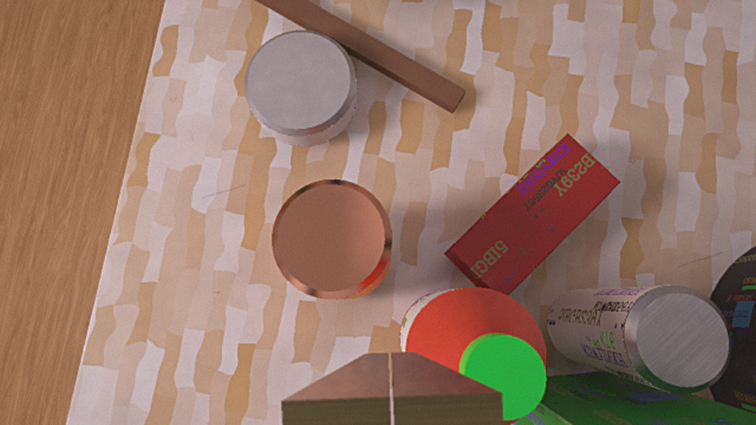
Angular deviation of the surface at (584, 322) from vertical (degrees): 0
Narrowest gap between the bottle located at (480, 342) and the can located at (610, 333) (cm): 4
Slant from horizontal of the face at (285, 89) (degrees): 0
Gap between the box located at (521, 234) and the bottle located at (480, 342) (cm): 1
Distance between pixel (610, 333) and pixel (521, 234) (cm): 10
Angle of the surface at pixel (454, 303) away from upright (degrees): 28
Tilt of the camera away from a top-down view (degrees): 10
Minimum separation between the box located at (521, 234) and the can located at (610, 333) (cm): 3
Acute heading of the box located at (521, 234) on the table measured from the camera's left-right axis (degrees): 44
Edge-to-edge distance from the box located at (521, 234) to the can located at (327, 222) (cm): 4
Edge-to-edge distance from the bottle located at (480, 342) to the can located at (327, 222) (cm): 3
